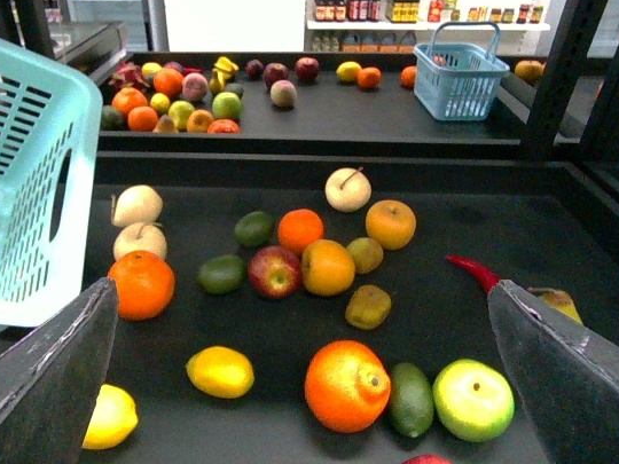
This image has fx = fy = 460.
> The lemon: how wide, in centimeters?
8.4 centimeters.
